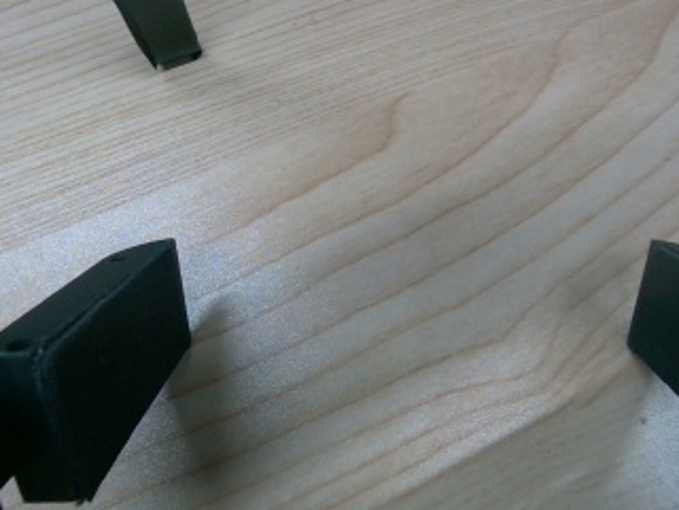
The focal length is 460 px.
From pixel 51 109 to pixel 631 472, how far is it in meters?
0.22

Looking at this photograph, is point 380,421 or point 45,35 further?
point 45,35

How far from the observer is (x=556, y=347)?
129 mm

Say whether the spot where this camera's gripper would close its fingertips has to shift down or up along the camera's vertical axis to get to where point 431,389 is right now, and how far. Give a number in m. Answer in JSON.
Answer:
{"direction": "down", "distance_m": 0.030}

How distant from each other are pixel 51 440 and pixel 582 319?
130mm

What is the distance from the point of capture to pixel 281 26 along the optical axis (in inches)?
7.12

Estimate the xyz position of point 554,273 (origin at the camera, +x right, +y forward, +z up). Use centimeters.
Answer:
(6.7, 13.8, -0.6)

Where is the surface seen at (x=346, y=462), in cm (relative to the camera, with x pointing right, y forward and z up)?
(0.2, 12.1, -5.5)

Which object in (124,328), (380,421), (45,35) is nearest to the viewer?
(124,328)

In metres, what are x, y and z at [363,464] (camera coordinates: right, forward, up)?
(0.007, 0.121, -0.055)

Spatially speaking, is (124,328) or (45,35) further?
(45,35)

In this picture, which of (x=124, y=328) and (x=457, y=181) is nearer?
(x=124, y=328)

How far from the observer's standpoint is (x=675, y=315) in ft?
0.27

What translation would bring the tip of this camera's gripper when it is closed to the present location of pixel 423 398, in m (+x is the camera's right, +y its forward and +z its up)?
(0.006, 0.013, -0.032)

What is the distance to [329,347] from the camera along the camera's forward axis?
0.13 metres

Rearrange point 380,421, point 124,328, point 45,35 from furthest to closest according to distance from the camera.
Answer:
point 45,35
point 380,421
point 124,328

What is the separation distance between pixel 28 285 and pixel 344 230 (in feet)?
0.32

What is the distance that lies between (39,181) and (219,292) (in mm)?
76

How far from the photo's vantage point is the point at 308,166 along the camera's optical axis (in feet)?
0.51

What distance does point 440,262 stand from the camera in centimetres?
14.1

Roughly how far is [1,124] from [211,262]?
3.85 inches

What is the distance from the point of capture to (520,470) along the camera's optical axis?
0.387 feet

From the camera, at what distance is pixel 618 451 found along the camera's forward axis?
118 mm

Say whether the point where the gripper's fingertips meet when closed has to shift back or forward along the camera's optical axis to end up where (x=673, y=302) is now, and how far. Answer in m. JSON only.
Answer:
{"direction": "back", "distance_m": 0.031}

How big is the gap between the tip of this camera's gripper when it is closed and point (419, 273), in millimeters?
29

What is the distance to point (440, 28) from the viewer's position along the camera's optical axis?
17.8 centimetres

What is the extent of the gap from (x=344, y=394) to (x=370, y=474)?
2.2 cm
